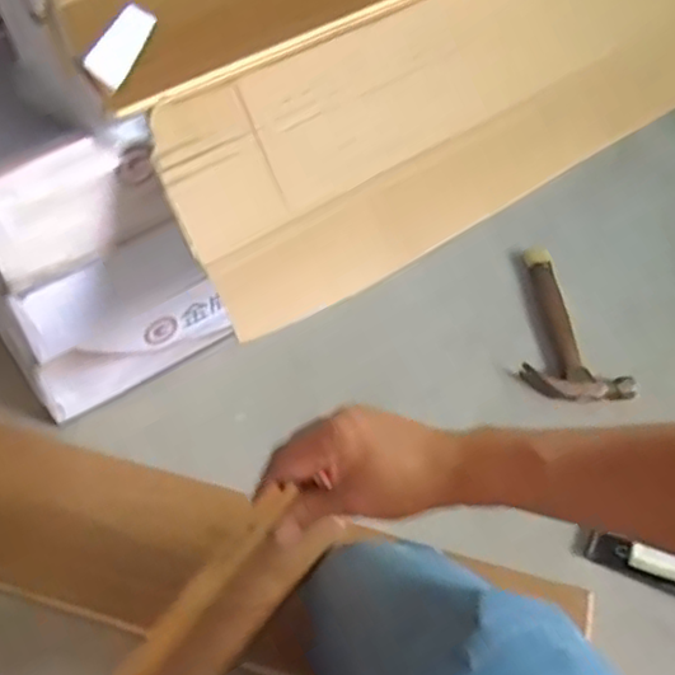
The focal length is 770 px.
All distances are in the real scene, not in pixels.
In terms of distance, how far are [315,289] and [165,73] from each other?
447 mm

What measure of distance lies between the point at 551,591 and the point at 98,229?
2.217ft

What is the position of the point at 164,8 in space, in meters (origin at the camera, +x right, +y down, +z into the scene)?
(-0.234, -0.441, 1.025)

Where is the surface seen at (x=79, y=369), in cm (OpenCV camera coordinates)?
(-33.6, 4.2, 97.9)

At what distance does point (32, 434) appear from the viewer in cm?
99.1

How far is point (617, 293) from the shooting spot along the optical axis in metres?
1.199

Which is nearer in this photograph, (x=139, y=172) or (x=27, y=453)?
(x=139, y=172)

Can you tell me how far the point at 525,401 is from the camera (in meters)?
1.092

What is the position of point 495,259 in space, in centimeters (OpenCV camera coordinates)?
(23.8, -11.8, 119.3)

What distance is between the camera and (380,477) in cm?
50.0

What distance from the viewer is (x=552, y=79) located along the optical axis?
104.3cm

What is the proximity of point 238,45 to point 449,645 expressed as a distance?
0.825 m

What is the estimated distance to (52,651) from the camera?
88.5 cm

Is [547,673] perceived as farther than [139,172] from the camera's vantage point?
No

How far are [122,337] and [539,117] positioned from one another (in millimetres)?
617

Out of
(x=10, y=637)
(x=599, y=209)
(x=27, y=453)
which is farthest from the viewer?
(x=599, y=209)

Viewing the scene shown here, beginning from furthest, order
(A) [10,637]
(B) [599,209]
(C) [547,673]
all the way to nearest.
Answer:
(B) [599,209]
(A) [10,637]
(C) [547,673]

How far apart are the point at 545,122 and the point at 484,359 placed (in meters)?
0.326

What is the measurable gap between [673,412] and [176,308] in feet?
2.313

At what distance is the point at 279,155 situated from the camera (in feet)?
2.686

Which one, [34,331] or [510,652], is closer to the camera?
[510,652]

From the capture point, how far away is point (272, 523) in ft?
1.671

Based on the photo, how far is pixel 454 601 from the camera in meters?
0.656
